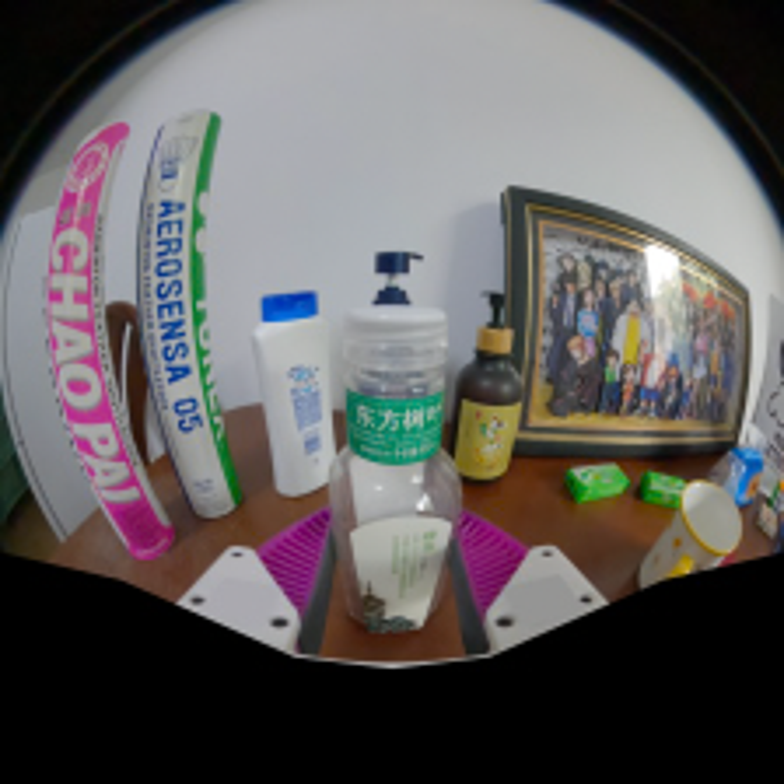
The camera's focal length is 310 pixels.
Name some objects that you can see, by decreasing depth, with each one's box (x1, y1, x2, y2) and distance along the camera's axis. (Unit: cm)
- green packet: [567, 462, 630, 504]; 27.8 cm
- brown pump bottle: [448, 290, 522, 483]; 27.8 cm
- blue pump dispenser: [374, 252, 424, 304]; 25.0 cm
- white bottle: [252, 290, 336, 497]; 24.4 cm

